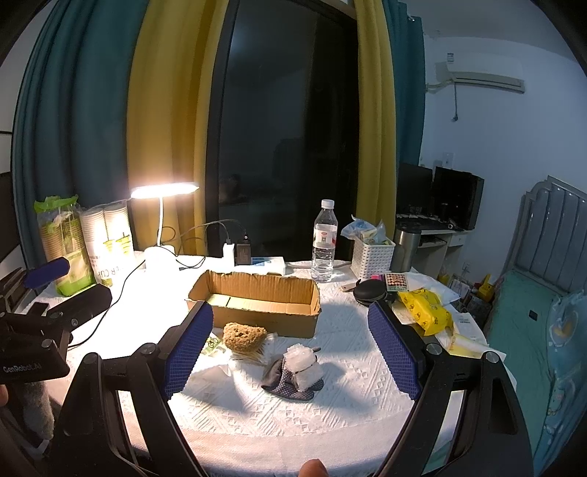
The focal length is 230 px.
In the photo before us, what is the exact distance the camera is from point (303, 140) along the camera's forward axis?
1064 mm

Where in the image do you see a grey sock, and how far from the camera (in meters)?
[289,382], 0.301 meters

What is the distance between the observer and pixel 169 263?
57.9cm

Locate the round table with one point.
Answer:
(256, 414)

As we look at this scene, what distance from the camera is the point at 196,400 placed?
257mm

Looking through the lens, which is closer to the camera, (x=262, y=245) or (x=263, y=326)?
(x=263, y=326)

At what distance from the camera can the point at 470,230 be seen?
144.9 centimetres

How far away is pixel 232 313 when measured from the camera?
1.294 feet

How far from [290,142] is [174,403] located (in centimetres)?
108.9

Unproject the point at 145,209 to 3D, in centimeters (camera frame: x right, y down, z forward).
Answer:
(-49.0, -10.2, 64.8)

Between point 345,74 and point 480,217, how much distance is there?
1646 millimetres

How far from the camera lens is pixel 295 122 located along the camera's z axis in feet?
3.33

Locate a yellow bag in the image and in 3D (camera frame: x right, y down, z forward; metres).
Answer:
[423,312], at (0.298, 0.162, 0.423)

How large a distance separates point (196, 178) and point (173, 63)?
420 mm

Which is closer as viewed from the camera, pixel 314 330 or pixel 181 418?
pixel 181 418

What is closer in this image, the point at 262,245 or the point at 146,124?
the point at 146,124

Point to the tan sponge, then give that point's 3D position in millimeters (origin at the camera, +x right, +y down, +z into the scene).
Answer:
(243, 336), at (-75, 156, 338)

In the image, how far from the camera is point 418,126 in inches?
53.91

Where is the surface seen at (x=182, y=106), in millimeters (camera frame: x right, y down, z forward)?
(-374, -462, 623)

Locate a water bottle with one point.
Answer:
[325, 240]

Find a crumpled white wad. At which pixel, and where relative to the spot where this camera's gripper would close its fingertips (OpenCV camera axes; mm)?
[302, 361], offset (17, 140, 165)

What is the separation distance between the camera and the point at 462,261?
66.27 inches

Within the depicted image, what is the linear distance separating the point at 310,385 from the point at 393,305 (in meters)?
0.33
